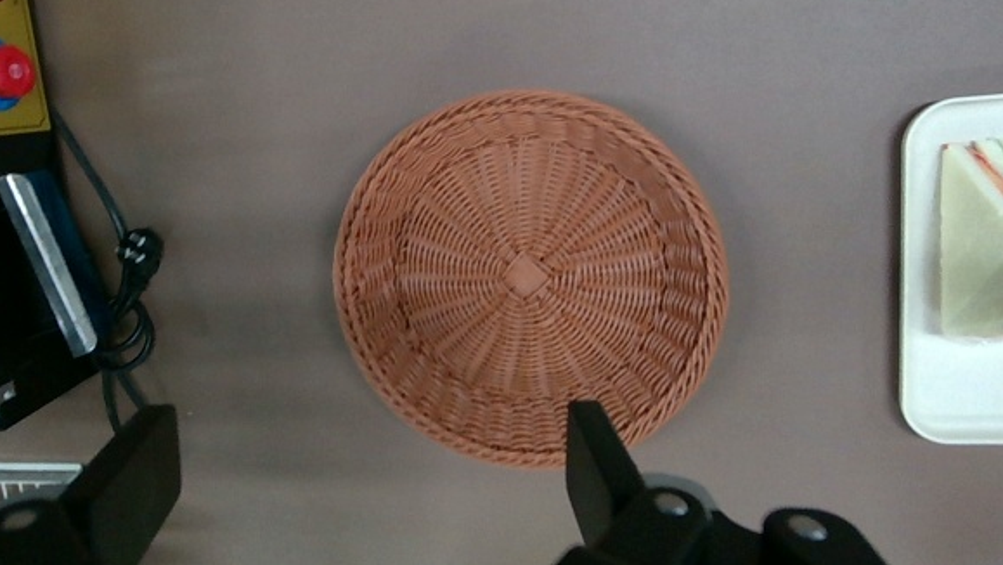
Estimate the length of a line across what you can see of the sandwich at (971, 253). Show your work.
True size ≈ 14.6 cm
Edges: (971, 142), (971, 337)
Size in the image = 337 − 142 = 195 px
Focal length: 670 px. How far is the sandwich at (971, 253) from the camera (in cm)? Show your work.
Distance = focal length × true size / size in the image = 670 × 14.6 / 195 = 50.2 cm
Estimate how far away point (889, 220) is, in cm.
50.2
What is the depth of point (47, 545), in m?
0.10
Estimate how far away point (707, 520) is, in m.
0.10
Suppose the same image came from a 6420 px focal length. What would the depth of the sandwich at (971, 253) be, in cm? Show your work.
Distance = focal length × true size / size in the image = 6420 × 14.6 / 195 = 480.7 cm
